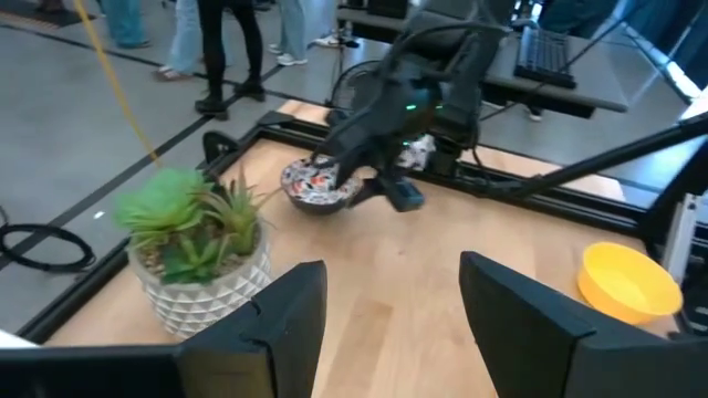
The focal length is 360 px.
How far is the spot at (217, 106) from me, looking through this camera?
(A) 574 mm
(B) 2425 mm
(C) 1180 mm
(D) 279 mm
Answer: (B) 2425 mm
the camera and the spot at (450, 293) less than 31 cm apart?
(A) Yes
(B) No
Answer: (B) No
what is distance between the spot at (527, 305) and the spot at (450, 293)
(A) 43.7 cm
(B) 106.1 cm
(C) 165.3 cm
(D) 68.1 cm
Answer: (A) 43.7 cm
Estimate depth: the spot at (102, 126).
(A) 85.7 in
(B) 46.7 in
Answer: (A) 85.7 in
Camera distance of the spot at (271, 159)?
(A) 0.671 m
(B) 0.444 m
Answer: (A) 0.671 m
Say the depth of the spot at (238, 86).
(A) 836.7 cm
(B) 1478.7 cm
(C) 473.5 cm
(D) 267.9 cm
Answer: (D) 267.9 cm
